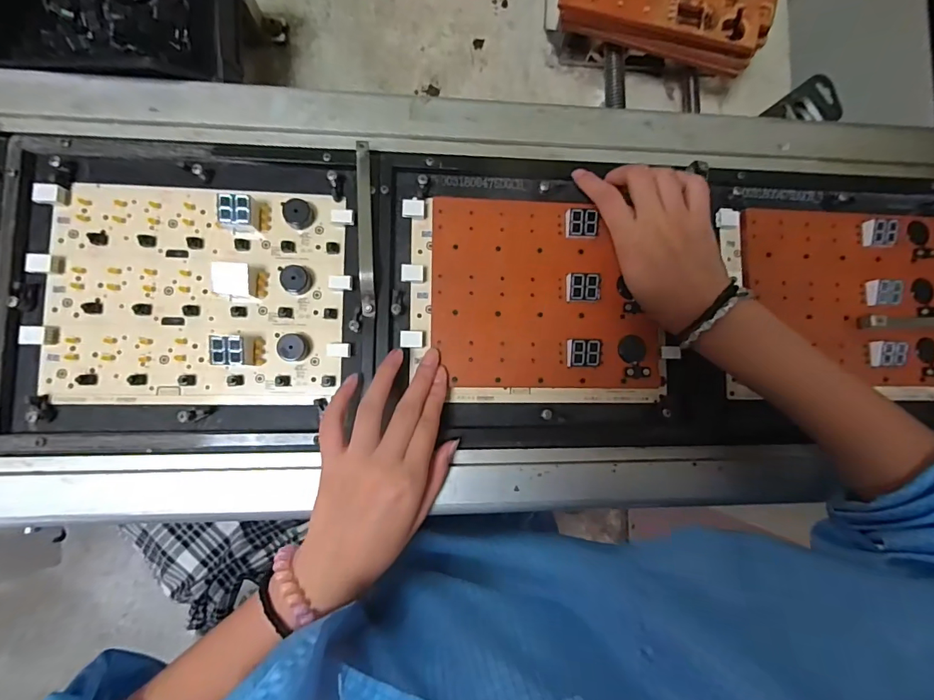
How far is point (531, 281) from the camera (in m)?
0.356
